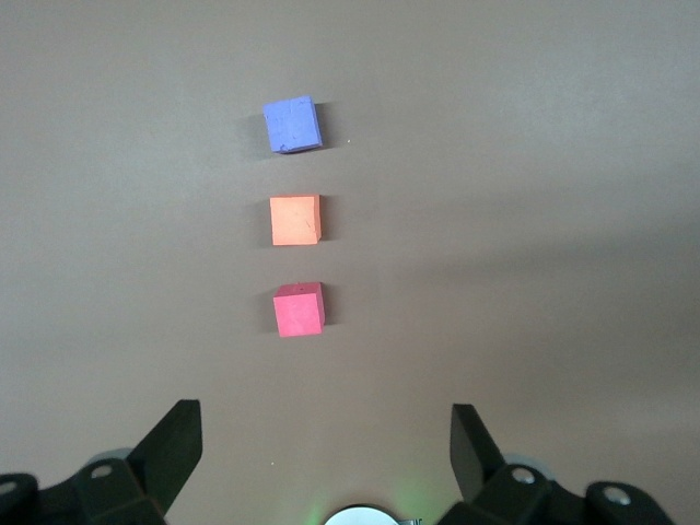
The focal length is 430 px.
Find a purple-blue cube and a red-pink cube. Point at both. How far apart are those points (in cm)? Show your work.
Purple-blue cube: pixel (292, 123), depth ≈ 53.2 cm
Red-pink cube: pixel (298, 310), depth ≈ 58.8 cm
Difference across the image ≈ 24.1 cm
Depth difference = 58.8 - 53.2 = 5.6 cm
Total distance = √(difference across the image² + depth difference²) = √(24.1² + 5.6²) = 24.7 cm
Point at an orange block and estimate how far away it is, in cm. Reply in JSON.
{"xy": [296, 219], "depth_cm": 55.7}
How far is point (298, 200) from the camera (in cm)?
55.3
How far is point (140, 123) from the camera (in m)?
0.59
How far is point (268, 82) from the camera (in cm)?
57.5
